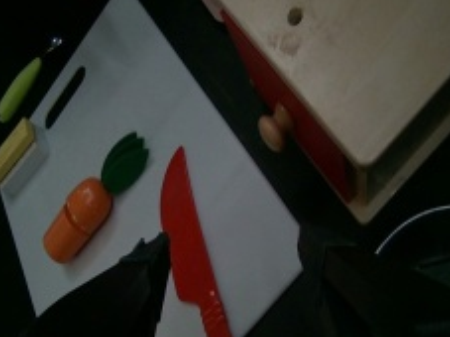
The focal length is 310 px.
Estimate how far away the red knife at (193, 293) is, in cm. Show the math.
True size ≈ 3.5 cm
Opposite edges: (179, 297), (216, 287)
Size in pixels = √((216 - 179)² + (297 - 287)²) = 38 px
Depth = focal length × true size / size in pixels = 310 × 3.5 / 38 = 28.6 cm
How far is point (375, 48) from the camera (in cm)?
15.2
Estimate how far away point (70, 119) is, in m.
0.392
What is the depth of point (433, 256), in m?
0.206
